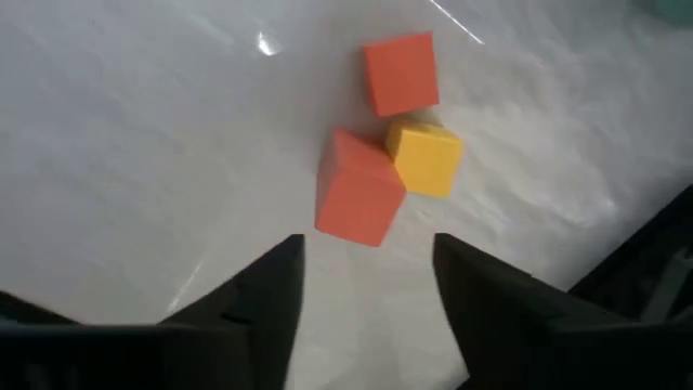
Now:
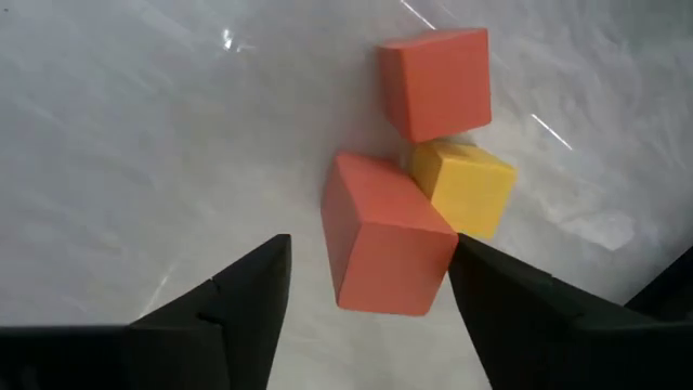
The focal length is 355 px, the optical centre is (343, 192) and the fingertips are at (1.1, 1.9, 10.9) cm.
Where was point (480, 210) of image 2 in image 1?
[434, 173]
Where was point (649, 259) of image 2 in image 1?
[606, 234]
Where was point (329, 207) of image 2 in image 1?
[323, 172]
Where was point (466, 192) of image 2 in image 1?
[421, 158]
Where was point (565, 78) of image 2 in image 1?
[512, 70]
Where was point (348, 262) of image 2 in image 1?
[325, 200]
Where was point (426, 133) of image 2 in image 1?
[387, 111]
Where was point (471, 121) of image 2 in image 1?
[423, 102]
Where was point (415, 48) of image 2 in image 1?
[380, 46]
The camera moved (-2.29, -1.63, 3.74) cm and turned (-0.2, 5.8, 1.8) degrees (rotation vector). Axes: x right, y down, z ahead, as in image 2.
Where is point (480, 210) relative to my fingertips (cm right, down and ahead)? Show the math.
In image 1: (434, 173)
Lens distortion: small
Without the rotation = (434, 173) rotated by (0.2, -5.8, -1.8) degrees = (396, 170)
Disparity in x = 396 - 480 = -84 px
Pixels from centre = 396 - 343 = 53 px
Depth = (focal length * move right - pixels from centre * move ahead) / disparity = (355 * (-2.29) - 53 * 3.74) / (-84) = (-812.95 - 198.22) / (-84) = -1011.17 / (-84) = 12.0 cm
Right of the camera = (x - centre x) * depth / focal length = (480 - 343) * 12.0 / 355 = 4.6 cm
Down from the camera = (y - centre y) * depth / focal length = (210 - 192) * 12.0 / 355 = 0.6 cm
Offset = (right, down, depth) - fingertips = (4.6, 0.6, 12.0) - (1.1, 1.9, 10.9) = (3.5, -1.3, 1.1) cm
Between the fingers? maybe
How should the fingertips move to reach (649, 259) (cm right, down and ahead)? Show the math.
In image 1: (606, 234)
Lens distortion: small
Without the rotation = (606, 234) rotated by (0.2, -5.8, -1.8) degrees = (555, 223)
Disparity in x = 555 - 649 = -94 px
Pixels from centre = 555 - 343 = 212 px
Depth = (focal length * move right - pixels from centre * move ahead) / disparity = (355 * (-2.29) - 212 * 3.74) / (-94) = (-812.95 - 792.88) / (-94) = -1605.83 / (-94) = 17.1 cm
Right of the camera: about 14.9 cm
Down from the camera: about 3.3 cm
Offset = (right, down, depth) - fingertips = (14.9, 3.3, 17.1) - (1.1, 1.9, 10.9) = (13.8, 1.4, 6.2) cm
Between the fingers? no
